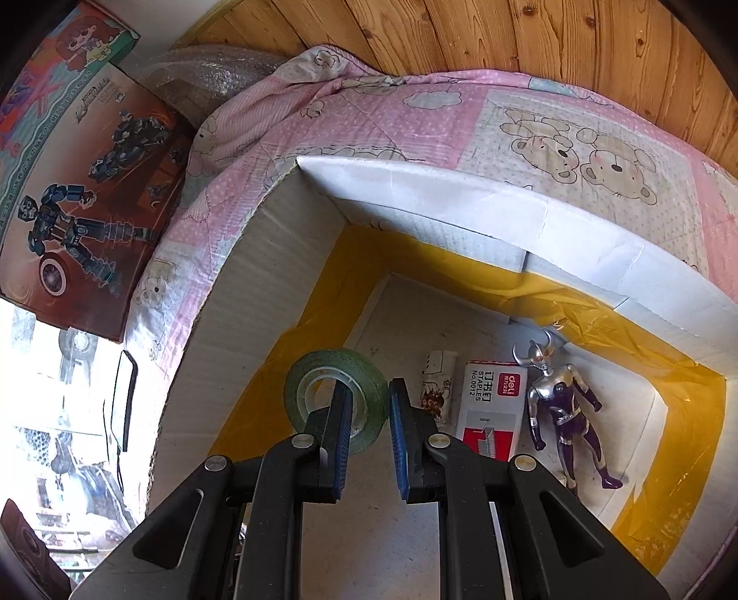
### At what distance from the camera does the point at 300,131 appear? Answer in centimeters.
30.6

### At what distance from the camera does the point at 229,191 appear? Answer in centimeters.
32.3

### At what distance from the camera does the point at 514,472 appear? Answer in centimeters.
6.2

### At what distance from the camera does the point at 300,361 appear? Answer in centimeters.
11.8

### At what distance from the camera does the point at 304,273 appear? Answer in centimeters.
13.1

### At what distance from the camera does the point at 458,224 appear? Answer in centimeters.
8.6

